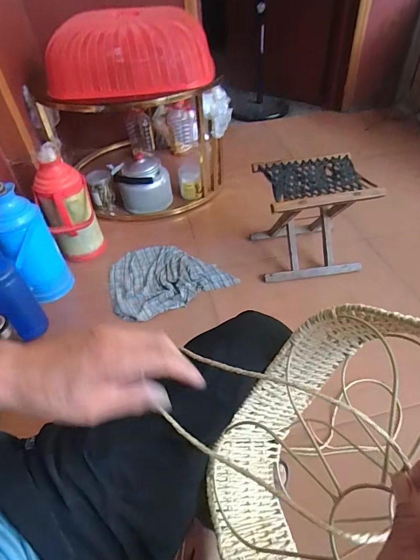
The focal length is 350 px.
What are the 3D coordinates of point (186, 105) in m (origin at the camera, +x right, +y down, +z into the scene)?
(-0.107, -0.808, 1.626)

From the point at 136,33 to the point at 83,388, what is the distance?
46.50 inches

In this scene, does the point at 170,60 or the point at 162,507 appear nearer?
the point at 162,507

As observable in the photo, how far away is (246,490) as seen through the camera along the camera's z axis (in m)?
0.404

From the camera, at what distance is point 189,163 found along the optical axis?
1.506 metres

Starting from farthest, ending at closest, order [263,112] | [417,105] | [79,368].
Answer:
[263,112], [417,105], [79,368]

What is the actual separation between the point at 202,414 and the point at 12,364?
18.9 centimetres

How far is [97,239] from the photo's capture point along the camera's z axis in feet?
4.258

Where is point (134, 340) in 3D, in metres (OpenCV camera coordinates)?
(-0.069, 0.056, 0.324)

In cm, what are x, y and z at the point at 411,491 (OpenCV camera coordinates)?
(13.7, 14.4, 23.9)

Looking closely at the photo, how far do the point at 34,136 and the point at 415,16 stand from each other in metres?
2.081

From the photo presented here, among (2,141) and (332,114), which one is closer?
(2,141)

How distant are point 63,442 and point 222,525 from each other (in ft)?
0.616

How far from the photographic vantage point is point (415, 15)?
191.3 cm

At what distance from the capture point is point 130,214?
1.390 metres

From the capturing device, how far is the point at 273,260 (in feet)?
3.951

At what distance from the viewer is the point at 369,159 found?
5.105 ft

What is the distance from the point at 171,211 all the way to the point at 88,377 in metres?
1.151

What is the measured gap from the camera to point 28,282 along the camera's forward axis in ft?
3.317

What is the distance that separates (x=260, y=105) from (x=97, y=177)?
3.972 feet

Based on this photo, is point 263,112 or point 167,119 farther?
point 263,112

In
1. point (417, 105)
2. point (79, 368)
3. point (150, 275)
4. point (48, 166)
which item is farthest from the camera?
point (417, 105)

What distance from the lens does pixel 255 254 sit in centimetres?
124.1
